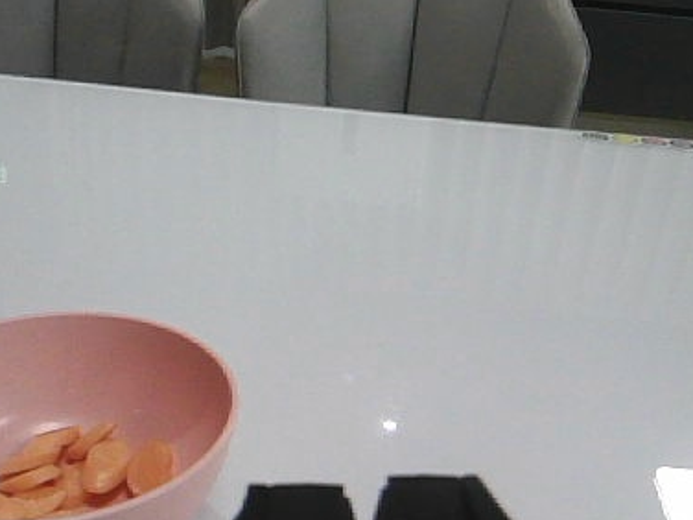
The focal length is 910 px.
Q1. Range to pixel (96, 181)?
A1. 68.7 centimetres.

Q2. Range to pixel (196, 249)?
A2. 59.6 centimetres.

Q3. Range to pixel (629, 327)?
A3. 55.0 centimetres.

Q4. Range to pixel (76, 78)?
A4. 139.6 centimetres.

